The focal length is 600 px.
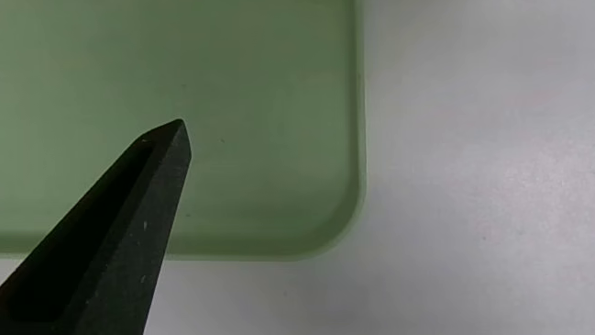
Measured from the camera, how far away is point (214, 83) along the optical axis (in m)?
0.256

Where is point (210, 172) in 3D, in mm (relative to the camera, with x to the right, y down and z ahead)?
(-37, 2, 264)

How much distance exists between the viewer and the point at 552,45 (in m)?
0.234

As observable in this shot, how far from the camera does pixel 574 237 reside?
248 mm

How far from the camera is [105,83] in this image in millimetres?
262

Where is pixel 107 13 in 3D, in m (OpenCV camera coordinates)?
(-0.077, -0.064, 0.256)

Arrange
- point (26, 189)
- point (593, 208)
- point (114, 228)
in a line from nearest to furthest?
point (114, 228) → point (593, 208) → point (26, 189)

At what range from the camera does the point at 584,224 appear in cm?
24.6

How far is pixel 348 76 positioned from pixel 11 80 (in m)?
0.144

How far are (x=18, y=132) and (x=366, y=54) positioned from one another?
15.4cm

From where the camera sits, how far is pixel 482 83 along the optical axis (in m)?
0.241

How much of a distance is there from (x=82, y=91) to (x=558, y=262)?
218mm

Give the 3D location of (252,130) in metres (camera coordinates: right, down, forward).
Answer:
(-0.018, -0.015, 0.258)

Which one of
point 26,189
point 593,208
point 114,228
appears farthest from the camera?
point 26,189

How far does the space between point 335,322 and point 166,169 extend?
6.88 inches

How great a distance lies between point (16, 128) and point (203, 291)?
0.108 m

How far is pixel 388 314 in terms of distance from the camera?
267 millimetres

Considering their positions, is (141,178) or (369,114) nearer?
(141,178)

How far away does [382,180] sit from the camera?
0.255 metres

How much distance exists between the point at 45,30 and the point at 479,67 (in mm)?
182

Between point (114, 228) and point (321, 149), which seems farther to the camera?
point (321, 149)

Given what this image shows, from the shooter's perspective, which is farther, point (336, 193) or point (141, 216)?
point (336, 193)

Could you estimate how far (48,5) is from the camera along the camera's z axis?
0.851 ft
